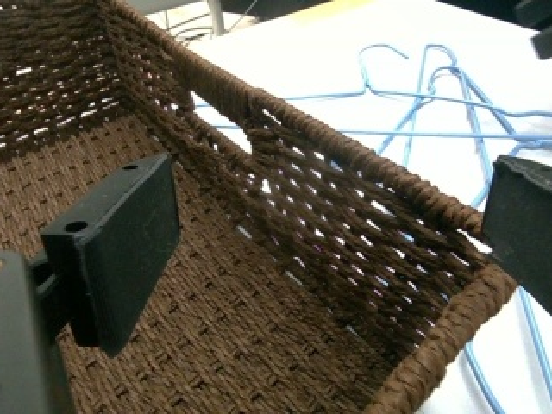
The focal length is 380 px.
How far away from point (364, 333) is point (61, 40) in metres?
0.34

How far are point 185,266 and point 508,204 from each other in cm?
21.2

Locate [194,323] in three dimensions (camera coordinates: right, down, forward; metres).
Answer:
(-0.048, 0.069, 0.227)

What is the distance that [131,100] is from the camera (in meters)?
0.38

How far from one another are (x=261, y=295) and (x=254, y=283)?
1.0 centimetres

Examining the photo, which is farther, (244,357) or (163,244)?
(244,357)

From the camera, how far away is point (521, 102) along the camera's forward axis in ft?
1.27

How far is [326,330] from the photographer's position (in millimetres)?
218

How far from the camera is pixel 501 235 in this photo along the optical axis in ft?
0.28

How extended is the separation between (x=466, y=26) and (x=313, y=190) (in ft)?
1.65

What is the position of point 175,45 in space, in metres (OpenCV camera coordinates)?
(-0.065, -0.105, 0.248)

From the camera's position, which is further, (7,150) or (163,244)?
(7,150)

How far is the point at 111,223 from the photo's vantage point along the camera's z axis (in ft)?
0.24

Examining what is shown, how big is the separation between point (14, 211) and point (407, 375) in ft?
1.03

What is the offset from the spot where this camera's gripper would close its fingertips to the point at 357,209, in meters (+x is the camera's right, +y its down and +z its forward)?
(0.023, 0.006, 0.060)

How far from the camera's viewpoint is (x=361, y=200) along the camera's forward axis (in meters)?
0.16

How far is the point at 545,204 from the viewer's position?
0.07 m

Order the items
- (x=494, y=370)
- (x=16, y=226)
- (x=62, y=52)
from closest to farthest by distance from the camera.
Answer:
(x=494, y=370)
(x=16, y=226)
(x=62, y=52)

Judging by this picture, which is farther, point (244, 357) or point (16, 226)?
point (16, 226)

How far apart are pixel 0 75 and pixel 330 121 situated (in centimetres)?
28.4

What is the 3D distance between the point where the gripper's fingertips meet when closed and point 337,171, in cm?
6.6

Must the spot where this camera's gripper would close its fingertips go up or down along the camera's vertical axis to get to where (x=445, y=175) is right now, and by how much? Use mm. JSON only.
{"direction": "up", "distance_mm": 23}

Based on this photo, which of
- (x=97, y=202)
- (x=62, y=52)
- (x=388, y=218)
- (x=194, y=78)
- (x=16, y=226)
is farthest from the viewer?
(x=62, y=52)

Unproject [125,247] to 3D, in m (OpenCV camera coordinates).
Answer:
(-0.030, 0.008, 0.079)

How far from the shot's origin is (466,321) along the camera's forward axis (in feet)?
0.31

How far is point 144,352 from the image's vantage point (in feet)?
0.71

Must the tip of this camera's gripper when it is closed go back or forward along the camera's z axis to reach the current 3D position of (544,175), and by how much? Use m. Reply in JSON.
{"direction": "back", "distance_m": 0.032}
